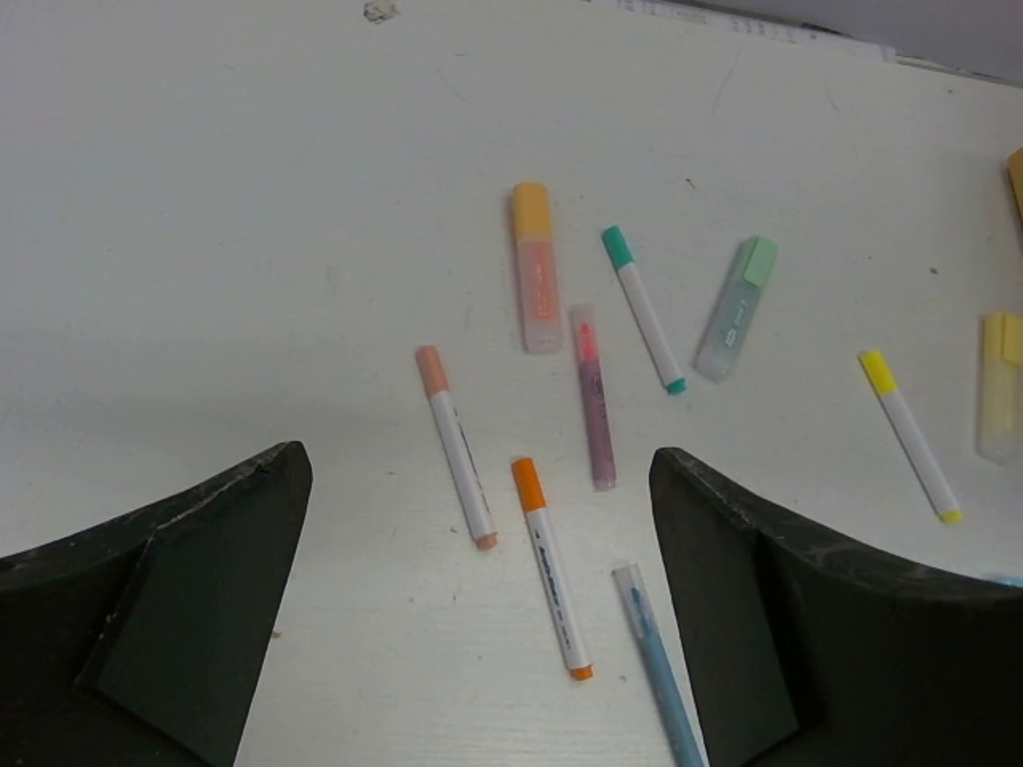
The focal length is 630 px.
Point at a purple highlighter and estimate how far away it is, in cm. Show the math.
Pixel: (598, 432)
Edge pixels: (580, 306), (606, 488)
Apparent span = √((606 - 580)² + (488 - 306)²) = 184 px
Real span ≈ 11.7 cm
Distance from the camera = focal length · real span / apparent span = 630 · 11.7 / 184 = 40.1 cm
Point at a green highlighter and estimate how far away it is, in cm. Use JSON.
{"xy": [755, 262], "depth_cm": 43.4}
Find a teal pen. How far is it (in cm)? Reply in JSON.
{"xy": [627, 576], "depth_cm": 35.8}
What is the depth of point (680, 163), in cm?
47.3
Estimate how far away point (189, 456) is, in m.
0.337
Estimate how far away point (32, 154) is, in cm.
38.0
